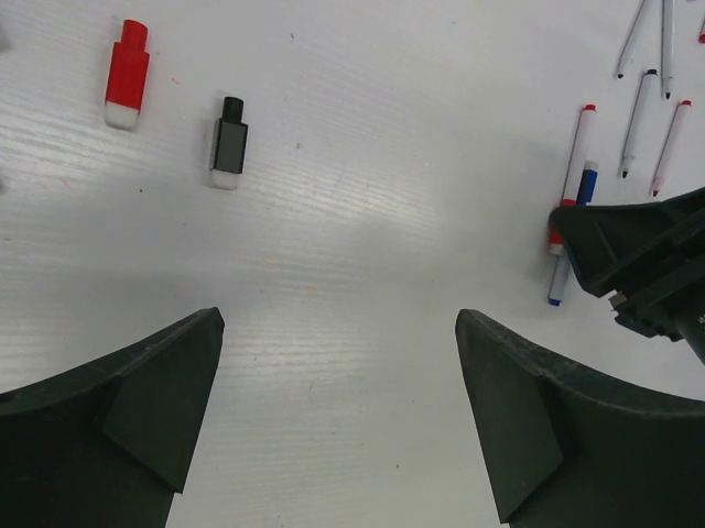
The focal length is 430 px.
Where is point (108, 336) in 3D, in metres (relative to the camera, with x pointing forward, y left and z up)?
(0.189, 0.109, -0.029)

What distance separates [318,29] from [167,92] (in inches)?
3.19

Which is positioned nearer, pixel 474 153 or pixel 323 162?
pixel 323 162

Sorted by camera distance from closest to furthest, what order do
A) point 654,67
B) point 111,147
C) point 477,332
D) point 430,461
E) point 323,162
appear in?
point 477,332
point 111,147
point 323,162
point 430,461
point 654,67

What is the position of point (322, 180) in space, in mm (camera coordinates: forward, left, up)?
(226, 18, 47)

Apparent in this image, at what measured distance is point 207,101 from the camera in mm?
194

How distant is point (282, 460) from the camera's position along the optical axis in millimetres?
241

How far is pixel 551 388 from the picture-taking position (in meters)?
0.08

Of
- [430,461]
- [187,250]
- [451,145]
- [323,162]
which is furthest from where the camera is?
[430,461]

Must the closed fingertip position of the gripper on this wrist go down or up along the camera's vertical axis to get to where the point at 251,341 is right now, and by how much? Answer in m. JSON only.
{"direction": "down", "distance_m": 0.020}

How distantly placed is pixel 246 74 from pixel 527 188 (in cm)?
20.1

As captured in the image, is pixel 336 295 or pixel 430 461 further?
pixel 430 461

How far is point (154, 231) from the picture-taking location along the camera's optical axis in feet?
0.63

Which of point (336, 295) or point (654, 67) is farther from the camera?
point (654, 67)

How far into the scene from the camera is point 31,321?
175 mm

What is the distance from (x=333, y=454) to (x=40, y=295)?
0.17 meters

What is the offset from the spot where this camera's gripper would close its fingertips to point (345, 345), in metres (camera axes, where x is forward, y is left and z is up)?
(0.099, 0.000, -0.027)

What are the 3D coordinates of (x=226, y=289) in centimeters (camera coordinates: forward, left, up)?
(21.1, 6.3, -1.0)

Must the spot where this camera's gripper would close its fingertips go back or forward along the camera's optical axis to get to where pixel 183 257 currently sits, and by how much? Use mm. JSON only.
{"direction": "forward", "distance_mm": 50}

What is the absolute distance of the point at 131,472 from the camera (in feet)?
0.30

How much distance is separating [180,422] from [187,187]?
0.383 feet

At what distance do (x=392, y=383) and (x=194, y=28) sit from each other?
0.22 m

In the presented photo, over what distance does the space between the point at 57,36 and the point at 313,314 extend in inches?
6.42

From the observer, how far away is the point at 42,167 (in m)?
0.17

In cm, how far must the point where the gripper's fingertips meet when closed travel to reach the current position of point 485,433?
5.9

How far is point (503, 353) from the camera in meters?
0.10

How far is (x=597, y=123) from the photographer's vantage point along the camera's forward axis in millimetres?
326
